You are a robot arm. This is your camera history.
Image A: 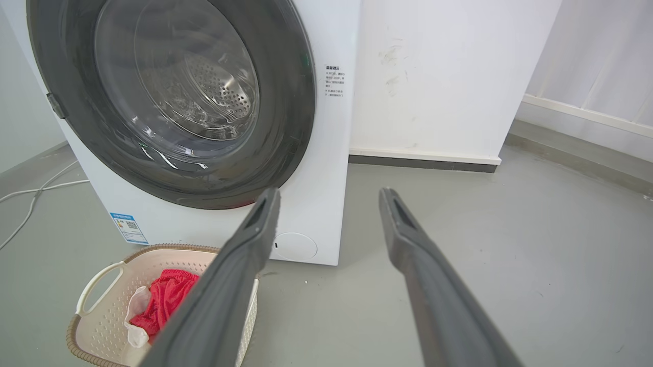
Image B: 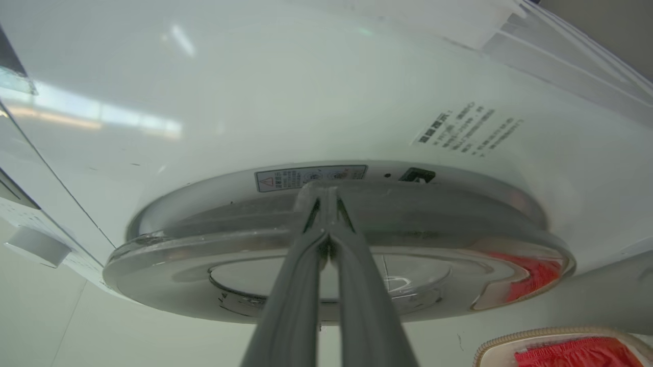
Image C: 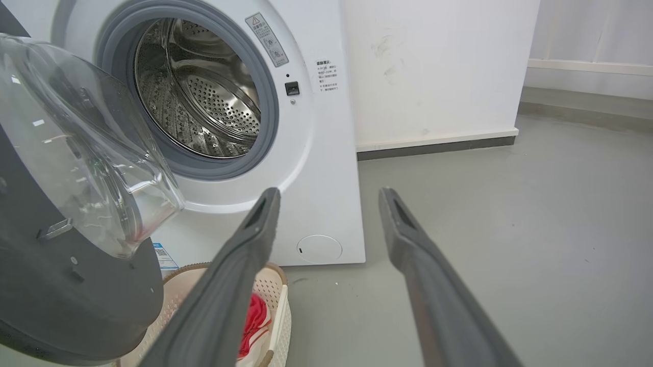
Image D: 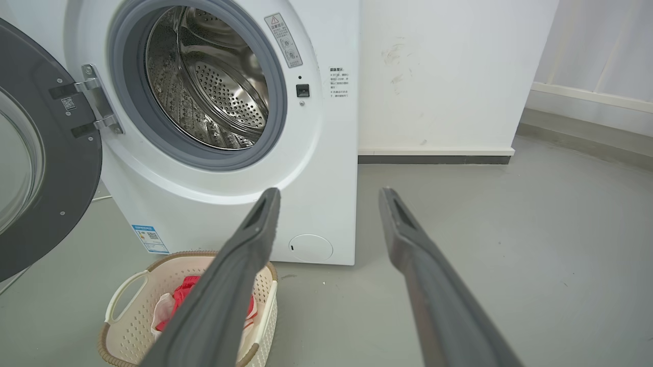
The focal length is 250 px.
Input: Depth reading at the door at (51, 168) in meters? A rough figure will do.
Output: 0.43 metres
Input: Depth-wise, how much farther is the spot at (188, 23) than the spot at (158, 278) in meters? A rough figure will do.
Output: 0.18 metres
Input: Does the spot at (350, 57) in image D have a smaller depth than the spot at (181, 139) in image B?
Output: no
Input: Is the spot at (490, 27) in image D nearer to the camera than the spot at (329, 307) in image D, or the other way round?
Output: the spot at (329, 307) in image D
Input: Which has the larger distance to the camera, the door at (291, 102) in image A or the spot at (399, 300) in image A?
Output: the spot at (399, 300) in image A
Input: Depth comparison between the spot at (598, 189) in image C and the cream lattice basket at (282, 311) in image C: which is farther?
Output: the spot at (598, 189) in image C
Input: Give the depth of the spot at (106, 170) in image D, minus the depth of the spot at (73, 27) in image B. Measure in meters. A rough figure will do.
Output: 0.49 metres
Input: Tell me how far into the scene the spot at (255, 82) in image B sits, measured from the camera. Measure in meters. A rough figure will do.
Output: 0.11 metres
